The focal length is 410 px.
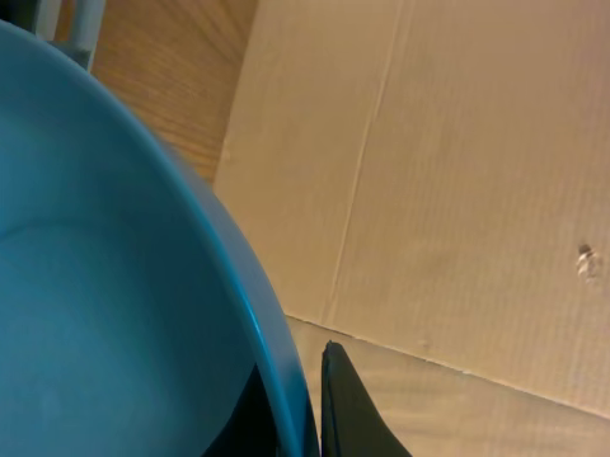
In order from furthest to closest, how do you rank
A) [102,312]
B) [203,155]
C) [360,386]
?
[203,155]
[102,312]
[360,386]

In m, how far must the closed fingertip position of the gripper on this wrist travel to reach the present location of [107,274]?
0.08

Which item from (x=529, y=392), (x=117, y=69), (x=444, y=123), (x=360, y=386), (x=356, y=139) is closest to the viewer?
(x=360, y=386)

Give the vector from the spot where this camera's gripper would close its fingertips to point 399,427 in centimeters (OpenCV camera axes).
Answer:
(8.1, 13.6, 25.7)

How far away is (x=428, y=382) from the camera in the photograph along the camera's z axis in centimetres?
34.6

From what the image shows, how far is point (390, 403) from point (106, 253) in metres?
0.30

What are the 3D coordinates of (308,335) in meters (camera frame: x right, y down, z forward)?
(0.003, 0.104, 0.399)

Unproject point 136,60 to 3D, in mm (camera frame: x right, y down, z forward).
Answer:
(-144, -144, 350)

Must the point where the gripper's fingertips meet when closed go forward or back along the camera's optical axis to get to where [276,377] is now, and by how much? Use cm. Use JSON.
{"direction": "back", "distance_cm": 2.7}

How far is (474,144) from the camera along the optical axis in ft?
1.15

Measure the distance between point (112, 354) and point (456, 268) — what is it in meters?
0.28

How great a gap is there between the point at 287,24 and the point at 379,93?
0.473 feet

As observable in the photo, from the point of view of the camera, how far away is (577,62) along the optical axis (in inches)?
12.67

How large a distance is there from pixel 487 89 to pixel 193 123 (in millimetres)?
281

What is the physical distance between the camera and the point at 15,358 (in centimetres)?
14.7

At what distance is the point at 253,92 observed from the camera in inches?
18.22

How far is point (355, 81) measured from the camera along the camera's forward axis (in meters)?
0.41

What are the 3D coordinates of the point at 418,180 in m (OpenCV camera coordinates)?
(0.102, -0.043, 0.369)

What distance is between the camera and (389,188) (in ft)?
1.25

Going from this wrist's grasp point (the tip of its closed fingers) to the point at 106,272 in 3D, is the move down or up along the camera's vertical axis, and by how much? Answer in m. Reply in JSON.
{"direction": "up", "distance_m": 0.020}

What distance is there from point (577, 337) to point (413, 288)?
12.5 cm

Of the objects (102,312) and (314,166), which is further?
(314,166)

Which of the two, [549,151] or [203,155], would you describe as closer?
[549,151]

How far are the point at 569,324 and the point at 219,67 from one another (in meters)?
0.40

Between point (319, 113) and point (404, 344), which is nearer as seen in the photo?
point (404, 344)

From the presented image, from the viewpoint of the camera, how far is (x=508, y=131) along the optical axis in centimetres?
33.9

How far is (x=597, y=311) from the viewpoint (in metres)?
0.30
